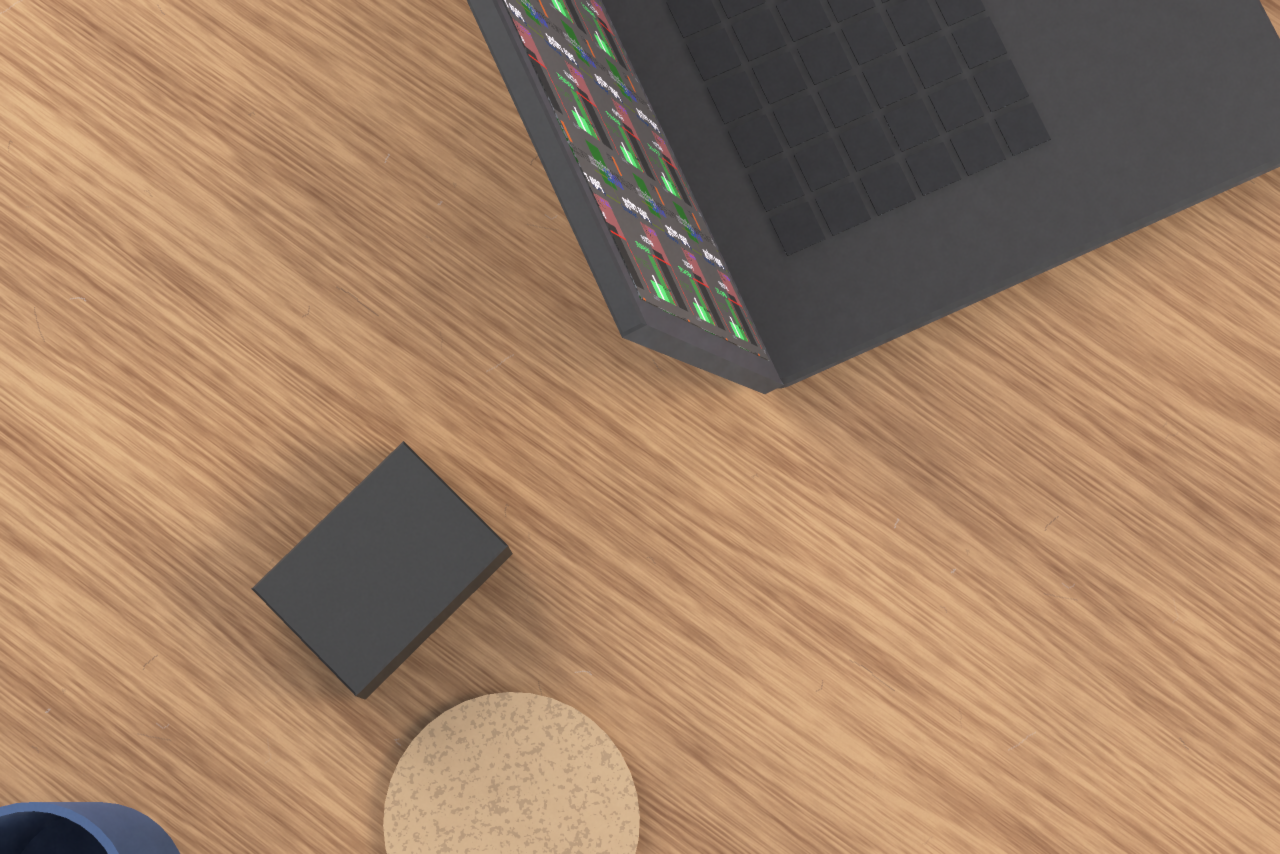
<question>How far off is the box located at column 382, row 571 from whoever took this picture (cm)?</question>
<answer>79.1 centimetres</answer>
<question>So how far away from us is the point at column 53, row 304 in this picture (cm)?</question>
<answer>83.8 centimetres</answer>
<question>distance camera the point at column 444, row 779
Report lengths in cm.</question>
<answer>80.2 centimetres</answer>
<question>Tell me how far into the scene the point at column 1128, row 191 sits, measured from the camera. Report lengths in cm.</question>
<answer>83.0 centimetres</answer>
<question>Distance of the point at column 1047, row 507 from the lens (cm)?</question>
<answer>82.2 centimetres</answer>
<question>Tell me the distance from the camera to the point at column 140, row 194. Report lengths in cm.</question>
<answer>84.5 centimetres</answer>
